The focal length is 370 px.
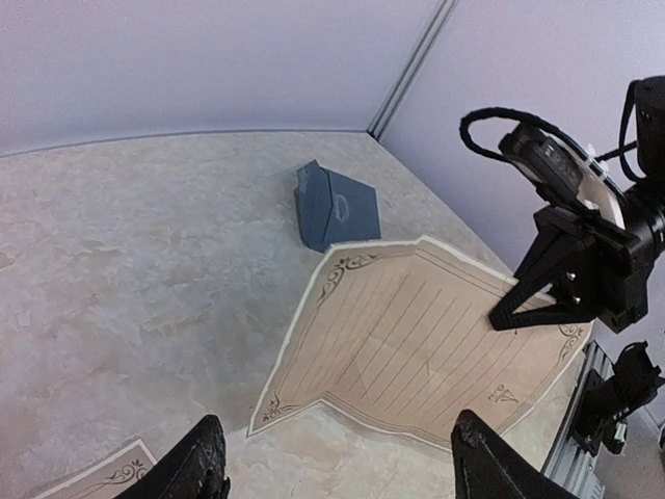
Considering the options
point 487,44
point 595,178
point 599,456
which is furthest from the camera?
point 487,44

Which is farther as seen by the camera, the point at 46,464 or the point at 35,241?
the point at 35,241

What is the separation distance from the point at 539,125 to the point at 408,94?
74.4 cm

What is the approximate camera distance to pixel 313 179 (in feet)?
1.89

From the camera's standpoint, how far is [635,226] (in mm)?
184

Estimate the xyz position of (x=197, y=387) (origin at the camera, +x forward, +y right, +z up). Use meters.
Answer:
(0.287, -0.117, -0.118)

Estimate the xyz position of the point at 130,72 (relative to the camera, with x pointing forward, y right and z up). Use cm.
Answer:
(43.0, -29.2, 25.6)

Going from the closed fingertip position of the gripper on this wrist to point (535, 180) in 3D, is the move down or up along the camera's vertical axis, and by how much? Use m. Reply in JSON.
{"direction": "up", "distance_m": 0.093}

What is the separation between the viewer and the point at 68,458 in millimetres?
192

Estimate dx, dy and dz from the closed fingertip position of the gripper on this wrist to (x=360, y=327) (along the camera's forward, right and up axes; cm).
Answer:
(16.1, 1.7, -0.4)

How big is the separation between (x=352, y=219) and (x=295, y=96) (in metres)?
0.30

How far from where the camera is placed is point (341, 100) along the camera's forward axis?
2.519 ft

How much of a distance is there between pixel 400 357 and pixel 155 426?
20.3cm

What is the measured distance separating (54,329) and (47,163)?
0.834 feet

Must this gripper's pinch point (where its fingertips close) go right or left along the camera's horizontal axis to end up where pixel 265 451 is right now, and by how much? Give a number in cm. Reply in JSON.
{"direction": "left", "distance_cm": 5.8}

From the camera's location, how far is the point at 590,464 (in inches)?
15.15

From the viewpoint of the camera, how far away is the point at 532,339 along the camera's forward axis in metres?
0.23

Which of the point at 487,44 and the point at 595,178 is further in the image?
the point at 487,44

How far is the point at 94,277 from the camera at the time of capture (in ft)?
1.02

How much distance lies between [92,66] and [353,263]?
46.2cm

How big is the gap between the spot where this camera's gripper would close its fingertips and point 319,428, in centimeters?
24.1

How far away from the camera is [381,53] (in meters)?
0.73

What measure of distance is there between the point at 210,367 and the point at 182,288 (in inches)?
3.60

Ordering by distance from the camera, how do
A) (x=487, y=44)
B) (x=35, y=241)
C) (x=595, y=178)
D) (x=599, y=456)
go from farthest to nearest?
1. (x=487, y=44)
2. (x=599, y=456)
3. (x=35, y=241)
4. (x=595, y=178)

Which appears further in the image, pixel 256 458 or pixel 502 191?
pixel 502 191

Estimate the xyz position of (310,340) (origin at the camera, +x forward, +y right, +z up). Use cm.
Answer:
(22.6, -1.5, -5.7)

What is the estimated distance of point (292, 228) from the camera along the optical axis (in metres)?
0.49
